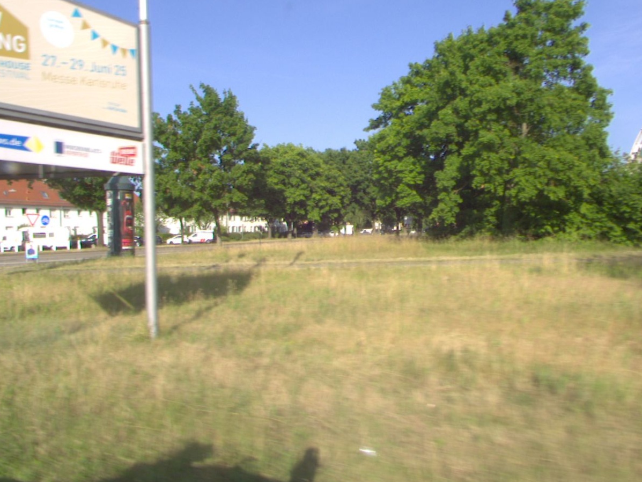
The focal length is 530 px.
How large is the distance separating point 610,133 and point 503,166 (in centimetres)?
502

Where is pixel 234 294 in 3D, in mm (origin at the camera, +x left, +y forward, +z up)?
(2043, 12589, -1226)

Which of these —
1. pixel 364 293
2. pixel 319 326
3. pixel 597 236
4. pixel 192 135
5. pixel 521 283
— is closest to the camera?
pixel 319 326

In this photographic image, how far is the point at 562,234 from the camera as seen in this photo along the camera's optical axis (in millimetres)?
26840

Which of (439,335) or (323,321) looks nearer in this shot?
(439,335)

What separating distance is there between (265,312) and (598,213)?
22.5m

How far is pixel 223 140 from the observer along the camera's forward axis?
1451 inches

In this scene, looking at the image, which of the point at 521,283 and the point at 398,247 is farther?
the point at 398,247

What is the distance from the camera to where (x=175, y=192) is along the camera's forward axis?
3599 cm

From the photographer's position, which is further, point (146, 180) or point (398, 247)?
point (398, 247)

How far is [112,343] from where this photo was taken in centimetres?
723

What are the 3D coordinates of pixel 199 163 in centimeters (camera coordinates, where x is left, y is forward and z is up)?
(825, 3606, 506)

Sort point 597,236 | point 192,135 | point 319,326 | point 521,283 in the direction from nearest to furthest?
point 319,326, point 521,283, point 597,236, point 192,135

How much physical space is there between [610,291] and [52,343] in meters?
10.7

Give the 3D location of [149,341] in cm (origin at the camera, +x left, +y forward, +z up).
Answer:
(236, 731, -133)

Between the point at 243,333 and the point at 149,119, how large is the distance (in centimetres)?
338

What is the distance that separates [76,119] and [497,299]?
26.1ft

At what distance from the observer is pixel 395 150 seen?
34.7 m

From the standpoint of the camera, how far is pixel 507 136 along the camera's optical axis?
1002 inches

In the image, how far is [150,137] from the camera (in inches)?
310

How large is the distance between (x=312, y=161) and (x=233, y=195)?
1302cm

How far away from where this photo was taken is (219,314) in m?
10.1

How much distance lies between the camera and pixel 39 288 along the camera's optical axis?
12.5 metres
